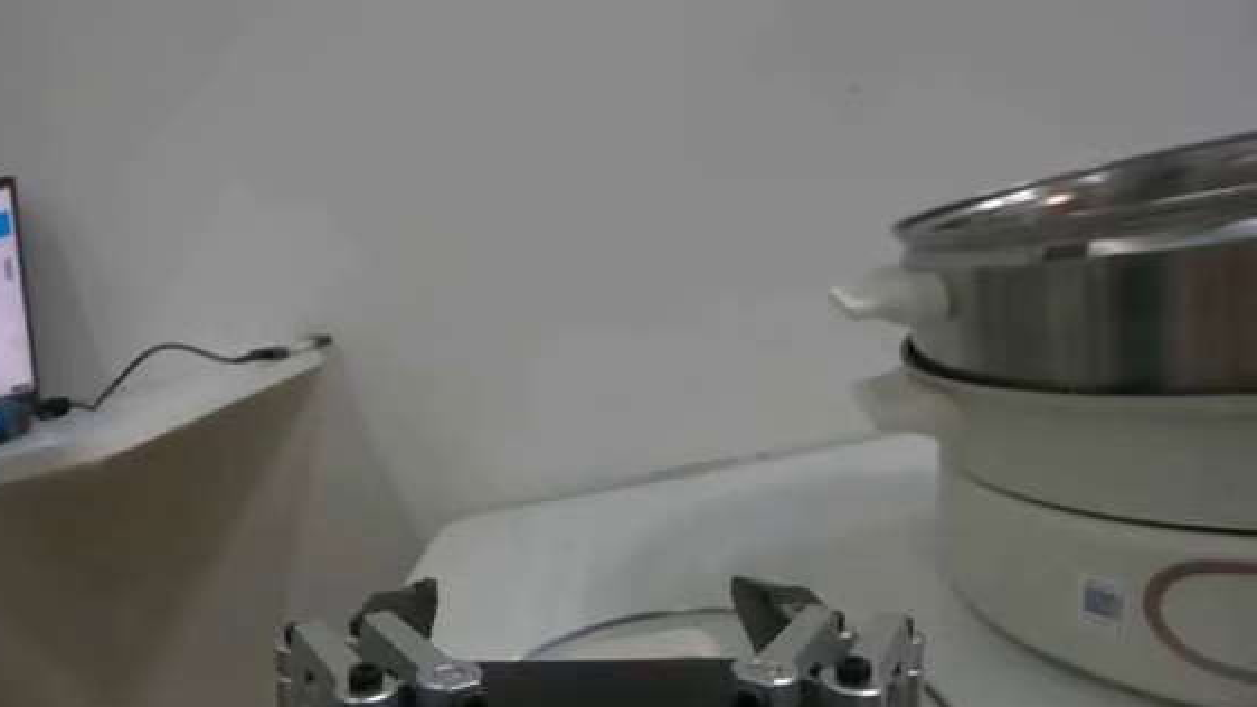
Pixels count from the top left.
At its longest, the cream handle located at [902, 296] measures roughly 6 cm.
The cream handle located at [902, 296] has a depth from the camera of 37 cm.
